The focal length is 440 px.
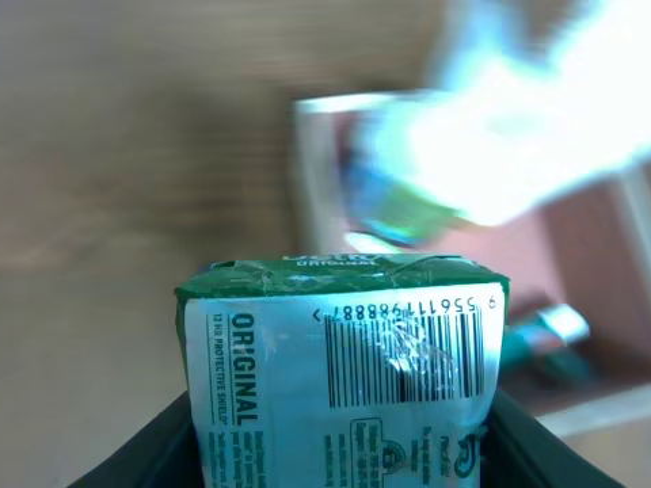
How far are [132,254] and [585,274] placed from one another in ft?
1.022

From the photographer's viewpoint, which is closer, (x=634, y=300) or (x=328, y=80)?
(x=634, y=300)

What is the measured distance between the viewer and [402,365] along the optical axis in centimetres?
6.8

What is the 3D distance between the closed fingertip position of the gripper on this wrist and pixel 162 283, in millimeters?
223

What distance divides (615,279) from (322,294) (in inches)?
11.31

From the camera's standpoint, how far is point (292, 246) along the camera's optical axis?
0.311 meters

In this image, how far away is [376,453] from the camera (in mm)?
69

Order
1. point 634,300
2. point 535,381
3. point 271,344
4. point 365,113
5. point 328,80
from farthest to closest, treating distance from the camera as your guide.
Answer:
point 328,80
point 535,381
point 634,300
point 365,113
point 271,344

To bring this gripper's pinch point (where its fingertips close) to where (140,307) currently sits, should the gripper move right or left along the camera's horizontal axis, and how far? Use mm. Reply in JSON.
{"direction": "left", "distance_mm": 120}

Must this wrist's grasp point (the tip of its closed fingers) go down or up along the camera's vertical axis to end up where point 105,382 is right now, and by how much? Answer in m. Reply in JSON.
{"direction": "down", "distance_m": 0.051}

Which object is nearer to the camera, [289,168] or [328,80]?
[289,168]

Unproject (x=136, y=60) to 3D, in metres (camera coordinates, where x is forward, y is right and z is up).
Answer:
(0.329, -0.141, 0.137)

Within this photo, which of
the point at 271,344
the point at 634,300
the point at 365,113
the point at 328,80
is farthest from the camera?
the point at 328,80

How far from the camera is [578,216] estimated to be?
0.308m

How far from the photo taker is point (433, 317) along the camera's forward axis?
2.67 inches

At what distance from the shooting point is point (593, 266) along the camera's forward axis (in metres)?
0.299

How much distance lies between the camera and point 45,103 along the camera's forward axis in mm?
309

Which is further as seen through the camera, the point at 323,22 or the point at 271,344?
the point at 323,22

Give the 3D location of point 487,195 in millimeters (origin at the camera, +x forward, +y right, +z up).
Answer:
(232, 86, 26)

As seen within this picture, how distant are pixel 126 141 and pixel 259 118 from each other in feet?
0.314

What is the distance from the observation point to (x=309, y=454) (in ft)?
0.226

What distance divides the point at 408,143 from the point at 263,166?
131 mm

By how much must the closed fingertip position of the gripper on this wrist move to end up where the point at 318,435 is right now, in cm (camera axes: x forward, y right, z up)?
(-2.7, -0.2, 0.4)

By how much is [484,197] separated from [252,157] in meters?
0.170

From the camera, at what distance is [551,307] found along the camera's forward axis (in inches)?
12.89

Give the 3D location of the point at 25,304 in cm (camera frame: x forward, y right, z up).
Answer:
(27.4, -18.7, -3.8)

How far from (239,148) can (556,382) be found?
280 millimetres
